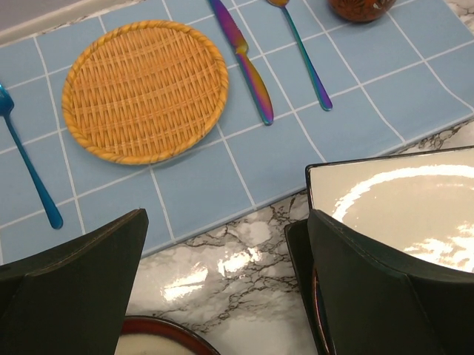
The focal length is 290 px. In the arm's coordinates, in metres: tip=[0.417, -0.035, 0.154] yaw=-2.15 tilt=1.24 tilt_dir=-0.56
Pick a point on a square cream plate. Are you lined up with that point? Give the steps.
Square cream plate: at (410, 201)
Where the gripper would land if lowered vertically: (239, 251)
Error right in the picture ≈ 0.138 m
Error up in the picture ≈ 0.030 m
Picture right, in the arm's axes = (cos(yaw), sin(yaw)) = (cos(-2.15), sin(-2.15)) = (-0.547, -0.837)
Picture up, in the arm's axes = (-sin(yaw), cos(yaw)) = (0.837, -0.547)
Move = error right * picture right + error up * picture up = 0.138 * (-0.547, -0.837) + 0.030 * (0.837, -0.547) = (-0.050, -0.132) m
New position = tip + move = (0.417, -0.035) + (-0.050, -0.132) = (0.367, -0.167) m
Length of the move = sqrt((-0.050)^2 + (-0.132)^2) = 0.141 m
Lined up (within 0.02 m)? 0.141 >= 0.02, so no
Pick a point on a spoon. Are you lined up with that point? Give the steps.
Spoon: at (7, 105)
Where the gripper would land if lowered vertically: (239, 251)
Error right in the picture ≈ -0.265 m
Error up in the picture ≈ 0.162 m
Picture right, in the arm's axes = (cos(yaw), sin(yaw)) = (cos(-2.15), sin(-2.15)) = (-0.547, -0.837)
Picture up, in the arm's axes = (-sin(yaw), cos(yaw)) = (0.837, -0.547)
Move = error right * picture right + error up * picture up = -0.265 * (-0.547, -0.837) + 0.162 * (0.837, -0.547) = (0.281, 0.133) m
New position = tip + move = (0.417, -0.035) + (0.281, 0.133) = (0.698, 0.098) m
Length of the move = sqrt(0.281^2 + 0.133^2) = 0.311 m
Lined up (within 0.02 m)? 0.311 >= 0.02, so no
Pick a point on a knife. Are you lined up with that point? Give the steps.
Knife: at (234, 36)
Where the gripper would land if lowered vertically: (239, 251)
Error right in the picture ≈ -0.006 m
Error up in the picture ≈ 0.248 m
Picture right, in the arm's axes = (cos(yaw), sin(yaw)) = (cos(-2.15), sin(-2.15)) = (-0.547, -0.837)
Picture up, in the arm's axes = (-sin(yaw), cos(yaw)) = (0.837, -0.547)
Move = error right * picture right + error up * picture up = -0.006 * (-0.547, -0.837) + 0.248 * (0.837, -0.547) = (0.211, -0.131) m
New position = tip + move = (0.417, -0.035) + (0.211, -0.131) = (0.628, -0.166) m
Length of the move = sqrt(0.211^2 + (-0.131)^2) = 0.248 m
Lined up (within 0.02 m)? 0.248 >= 0.02, so no
